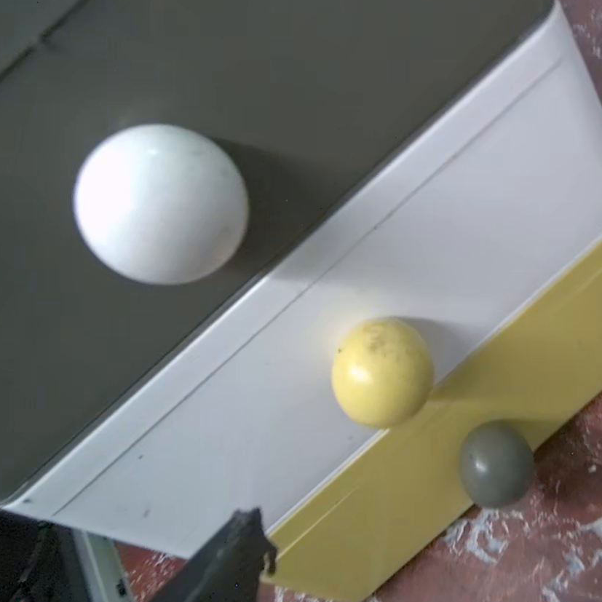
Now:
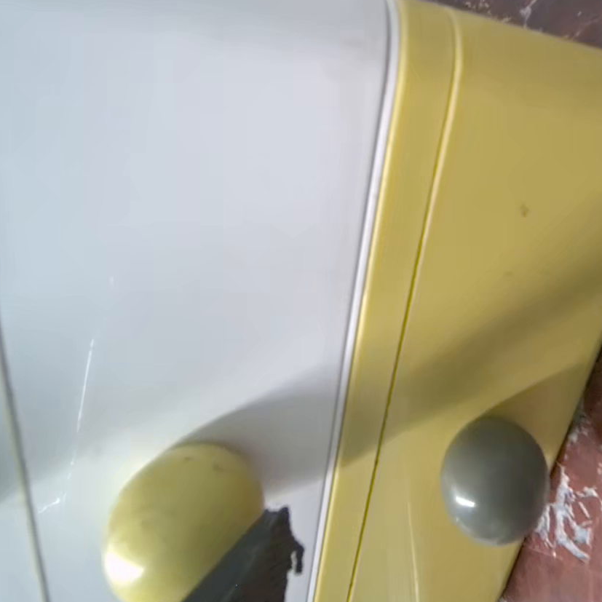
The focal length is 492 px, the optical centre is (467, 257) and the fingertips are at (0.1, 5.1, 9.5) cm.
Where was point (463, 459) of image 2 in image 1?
[492, 439]
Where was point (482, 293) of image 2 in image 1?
[563, 344]
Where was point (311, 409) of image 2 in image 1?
[455, 349]
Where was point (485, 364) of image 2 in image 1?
[530, 387]
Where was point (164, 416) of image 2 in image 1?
[401, 296]
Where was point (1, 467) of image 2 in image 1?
[321, 260]
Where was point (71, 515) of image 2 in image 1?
[305, 318]
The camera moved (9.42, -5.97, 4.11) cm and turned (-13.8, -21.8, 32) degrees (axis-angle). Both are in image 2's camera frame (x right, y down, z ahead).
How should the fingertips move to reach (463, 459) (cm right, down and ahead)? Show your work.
In image 1: (492, 439)
Lens distortion: small
Corrected for the turn = (492, 439) rotated by (13.8, 21.8, -32) degrees = (748, 235)
Disparity in x = 748 - 463 = 285 px
Pixels from centre = 748 - 467 = 281 px
Depth = (focal length * move right - pixels from centre * move ahead) / disparity = (492 * 9.42 - 281 * 4.11) / 285 = (4634.64 - 1154.91) / 285 = 3479.73 / 285 = 12.2 cm
Right of the camera: about -0.1 cm
Down from the camera: about 4.7 cm
From the fingertips = (right, down, depth) - fingertips = (-0.1, 4.7, 12.2) - (0.1, 5.1, 9.5) = (-0.2, -0.4, 2.7) cm
Is that point where the fingertips would close? no
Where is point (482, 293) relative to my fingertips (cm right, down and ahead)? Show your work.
In image 1: (563, 344)
Lens distortion: small
Corrected for the turn = (563, 344) rotated by (13.8, 21.8, -32) degrees = (779, 100)
Disparity in x = 779 - 482 = 297 px
Pixels from centre = 779 - 467 = 312 px
Depth = (focal length * move right - pixels from centre * move ahead) / disparity = (492 * 9.42 - 312 * 4.11) / 297 = (4634.64 - 1282.32) / 297 = 3352.32 / 297 = 11.3 cm
Right of the camera = (x - centre x) * depth / focal length = (482 - 467) * 11.3 / 492 = 0.3 cm
Down from the camera = (y - centre y) * depth / focal length = (293 - 257) * 11.3 / 492 = 0.8 cm
From the fingertips = (right, down, depth) - fingertips = (0.3, 0.8, 11.3) - (0.1, 5.1, 9.5) = (0.2, -4.3, 1.8) cm
Is that point where the fingertips would close? no
